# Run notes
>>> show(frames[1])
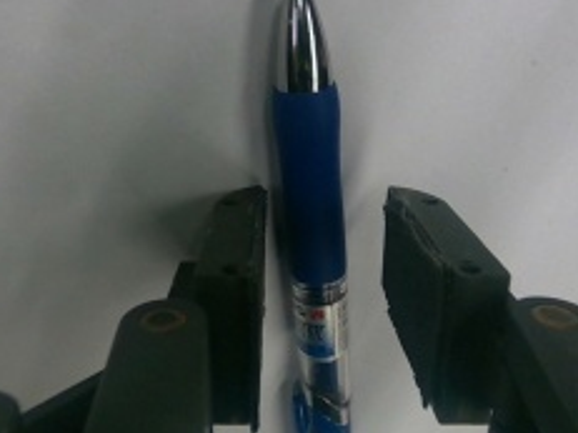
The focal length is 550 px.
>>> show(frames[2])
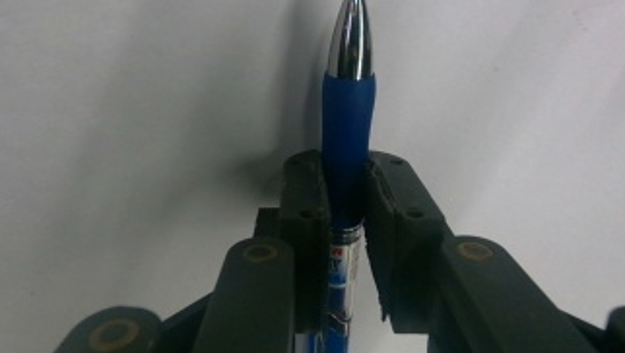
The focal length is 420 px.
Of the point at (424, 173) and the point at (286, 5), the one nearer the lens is the point at (286, 5).
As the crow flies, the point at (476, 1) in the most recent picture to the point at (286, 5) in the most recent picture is 2 in.
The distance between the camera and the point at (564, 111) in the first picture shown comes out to 5 in.
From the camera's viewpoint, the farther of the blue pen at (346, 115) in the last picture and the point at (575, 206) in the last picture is the point at (575, 206) in the last picture.
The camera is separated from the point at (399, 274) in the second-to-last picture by 4 in.
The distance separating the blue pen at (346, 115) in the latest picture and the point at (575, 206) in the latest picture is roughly 6 in.
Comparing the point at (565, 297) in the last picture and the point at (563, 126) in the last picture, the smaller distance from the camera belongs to the point at (563, 126) in the last picture.
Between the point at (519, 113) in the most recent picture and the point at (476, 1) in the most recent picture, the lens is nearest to the point at (476, 1) in the most recent picture.
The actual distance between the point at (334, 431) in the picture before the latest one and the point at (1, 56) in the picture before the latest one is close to 4 in.
